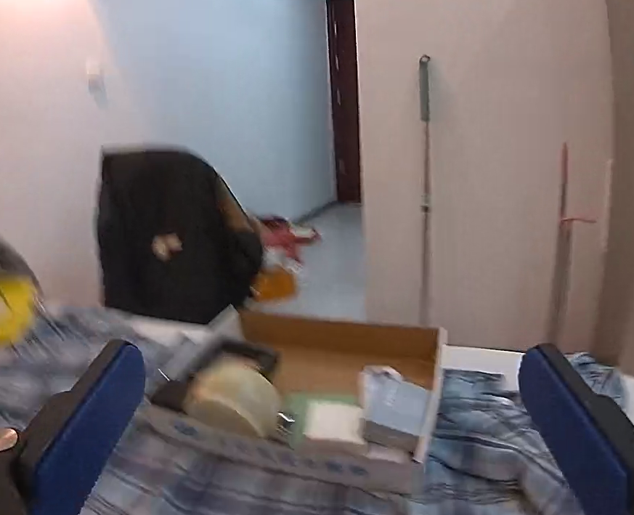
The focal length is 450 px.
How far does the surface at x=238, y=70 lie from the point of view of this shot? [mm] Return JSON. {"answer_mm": 2971}
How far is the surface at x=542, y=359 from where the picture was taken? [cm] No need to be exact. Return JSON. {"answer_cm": 9}
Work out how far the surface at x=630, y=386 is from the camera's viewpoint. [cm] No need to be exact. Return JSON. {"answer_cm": 37}
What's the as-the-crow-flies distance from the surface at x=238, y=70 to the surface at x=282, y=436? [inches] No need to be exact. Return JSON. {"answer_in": 121}
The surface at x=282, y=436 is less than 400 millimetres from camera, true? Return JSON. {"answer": true}
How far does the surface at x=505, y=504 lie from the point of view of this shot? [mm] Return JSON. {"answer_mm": 267}
